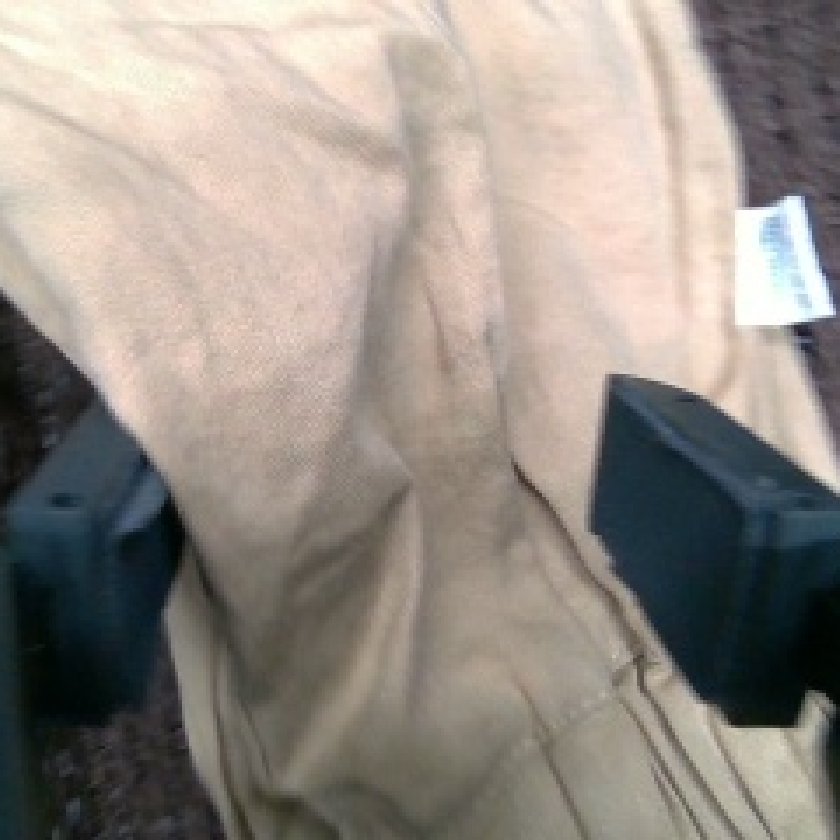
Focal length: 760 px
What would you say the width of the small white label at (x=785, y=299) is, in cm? 1.8 centimetres.
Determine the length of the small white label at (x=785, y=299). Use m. 0.030 metres.
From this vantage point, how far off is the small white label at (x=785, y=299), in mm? 179 millimetres.
